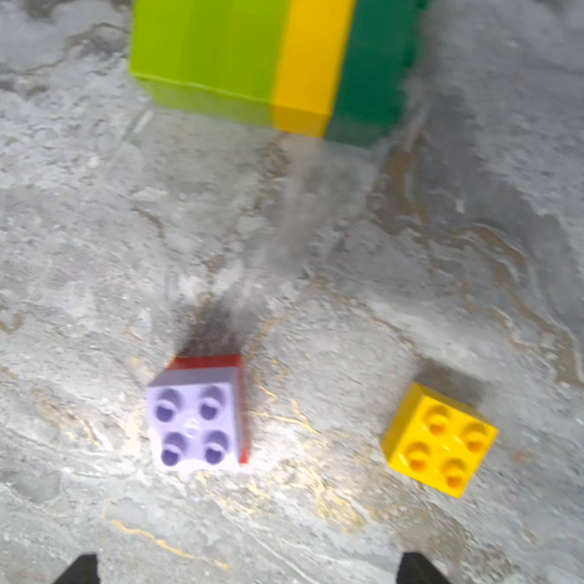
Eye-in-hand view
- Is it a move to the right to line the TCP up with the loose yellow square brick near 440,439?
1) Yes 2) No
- 1
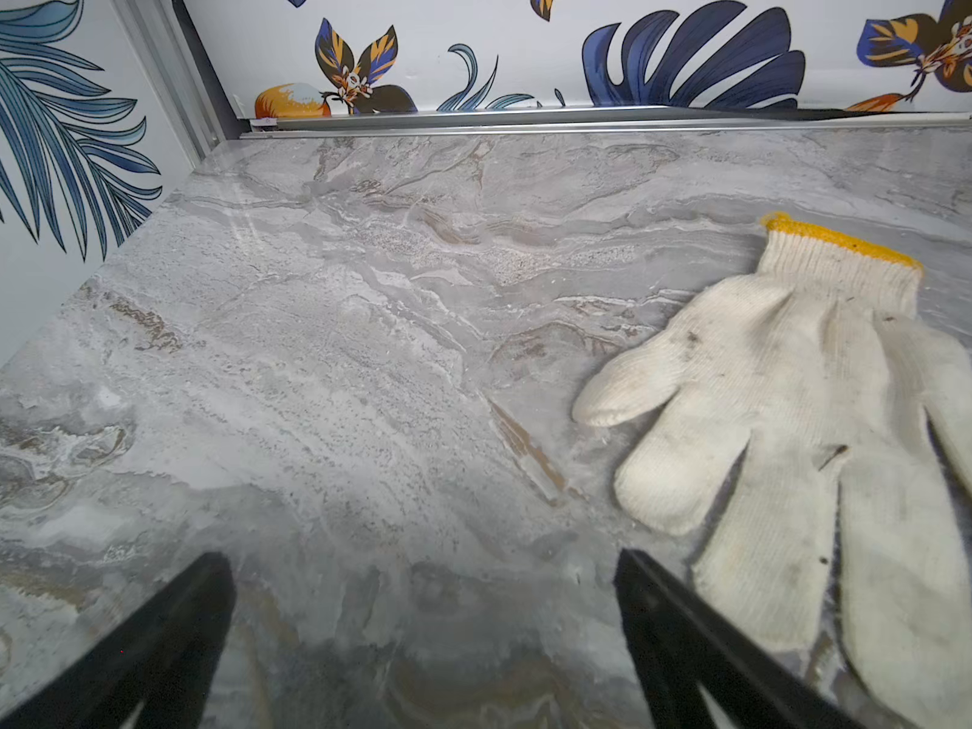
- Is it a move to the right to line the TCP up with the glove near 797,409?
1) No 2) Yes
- 2
